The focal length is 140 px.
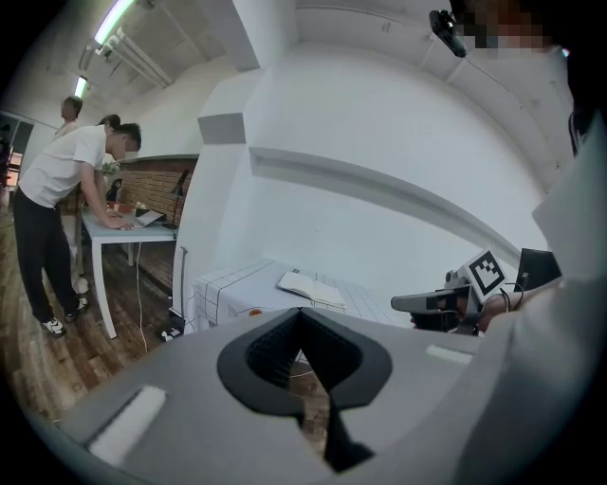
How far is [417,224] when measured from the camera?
0.893 m

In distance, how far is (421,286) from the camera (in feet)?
2.949

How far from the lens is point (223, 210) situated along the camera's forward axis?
83.4 cm

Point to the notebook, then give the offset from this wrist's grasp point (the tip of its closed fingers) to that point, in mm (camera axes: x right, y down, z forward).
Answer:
[311, 289], offset (35, 166, 509)

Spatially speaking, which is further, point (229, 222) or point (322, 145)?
point (229, 222)

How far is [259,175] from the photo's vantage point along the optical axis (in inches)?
39.26

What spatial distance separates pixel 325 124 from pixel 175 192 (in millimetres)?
1298

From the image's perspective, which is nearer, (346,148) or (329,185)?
(346,148)

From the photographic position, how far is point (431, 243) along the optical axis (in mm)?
884

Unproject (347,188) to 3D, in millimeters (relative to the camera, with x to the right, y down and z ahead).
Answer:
(317, -360, 939)

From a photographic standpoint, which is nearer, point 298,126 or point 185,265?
point 298,126

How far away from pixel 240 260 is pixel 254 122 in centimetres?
99.6

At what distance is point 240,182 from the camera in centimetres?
88.7

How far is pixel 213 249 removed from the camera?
84.7cm

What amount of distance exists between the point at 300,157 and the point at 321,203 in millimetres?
339

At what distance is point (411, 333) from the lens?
53 millimetres

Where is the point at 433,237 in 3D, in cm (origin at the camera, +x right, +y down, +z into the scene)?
(102.3, -2.5, 88.0)

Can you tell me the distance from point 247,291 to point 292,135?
0.934 meters
